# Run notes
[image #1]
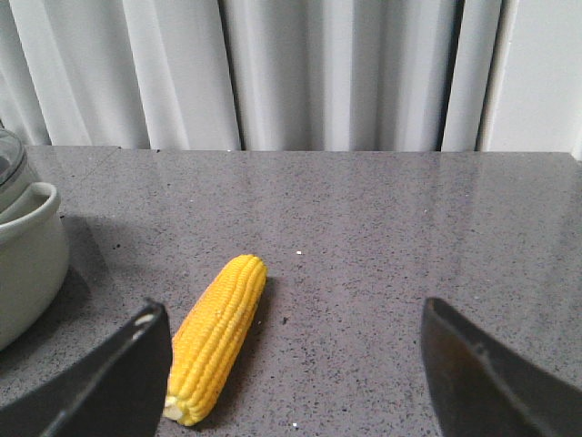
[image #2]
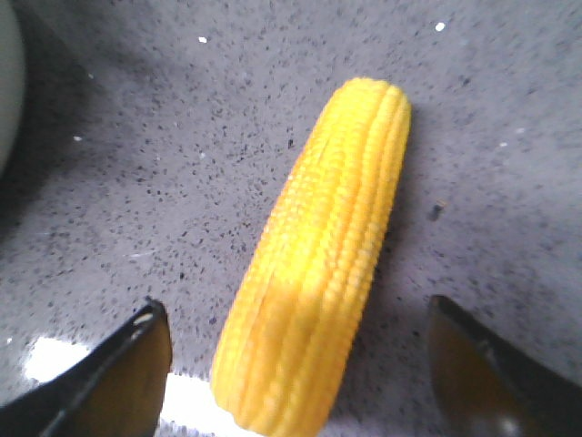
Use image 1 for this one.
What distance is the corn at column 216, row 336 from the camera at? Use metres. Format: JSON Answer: {"value_m": 0.328}
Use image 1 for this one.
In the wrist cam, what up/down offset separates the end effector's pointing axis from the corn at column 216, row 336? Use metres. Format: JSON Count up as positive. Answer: {"up_m": -0.132}
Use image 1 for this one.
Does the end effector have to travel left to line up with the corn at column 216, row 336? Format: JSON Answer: {"value": true}
